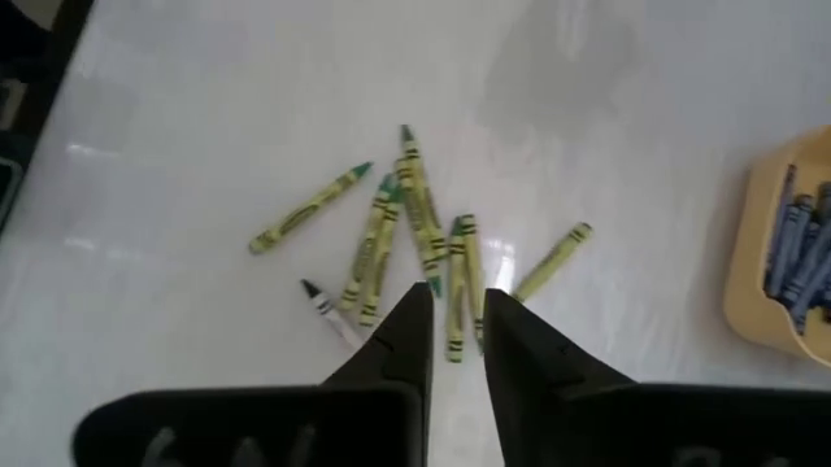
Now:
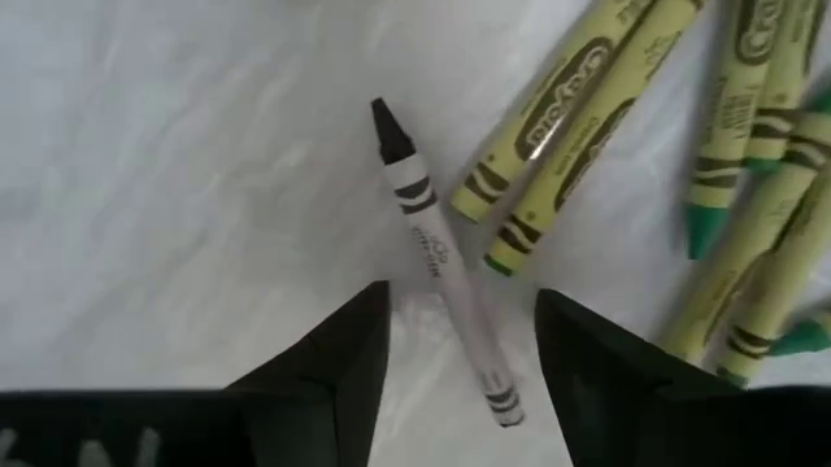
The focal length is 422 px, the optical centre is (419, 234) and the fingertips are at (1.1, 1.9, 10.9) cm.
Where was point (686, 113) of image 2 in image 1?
[413, 247]
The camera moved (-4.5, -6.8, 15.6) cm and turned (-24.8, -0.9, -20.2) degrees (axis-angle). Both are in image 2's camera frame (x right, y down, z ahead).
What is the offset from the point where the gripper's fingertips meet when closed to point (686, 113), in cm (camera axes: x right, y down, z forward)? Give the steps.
In image 1: (413, 247)
Lens distortion: small
With the camera's turn undone = (413, 247) rotated by (24.8, 0.9, 20.2) degrees = (449, 57)
Parallax in x = 449 − 686 = -237 px
Pixels from centre = 449 − 419 = 30 px
Depth = (focal length × move right − pixels from centre × move ahead) ÷ parallax = (422 × (-4.5) − 30 × 15.6) ÷ (-237) = (-1899 − 468) ÷ (-237) = -2367 ÷ (-237) = 10.0 cm
Right of the camera = (x − centre x) × depth ÷ focal length = (686 − 419) × 10.0 ÷ 422 = 6.3 cm
Down from the camera = (y − centre y) × depth ÷ focal length = (113 − 234) × 10.0 ÷ 422 = -2.9 cm
From the fingertips = (right, down, depth) − fingertips = (6.3, -2.9, 10.0) − (1.1, 1.9, 10.9) = (5.2, -4.8, -0.9) cm
Would closing now pinch that exact spot? no
